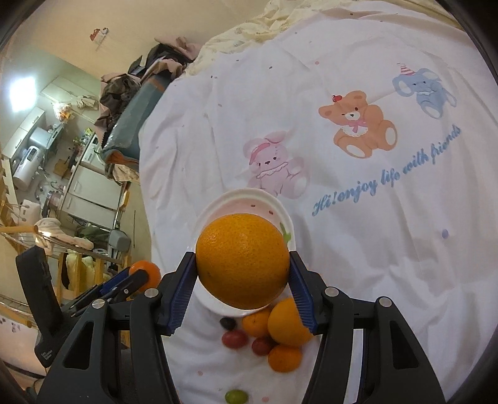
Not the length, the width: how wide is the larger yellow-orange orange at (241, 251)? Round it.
~5 cm

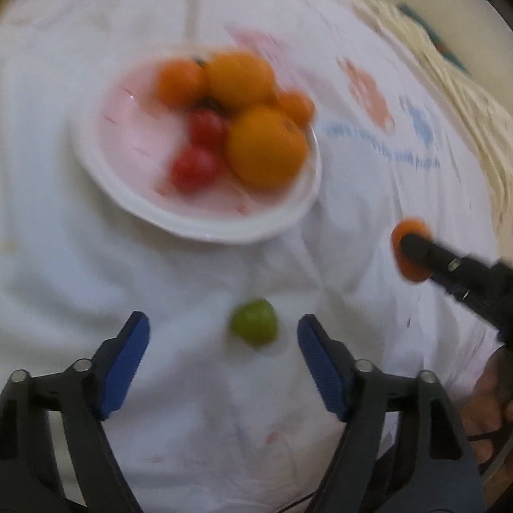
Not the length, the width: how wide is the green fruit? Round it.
~3 cm

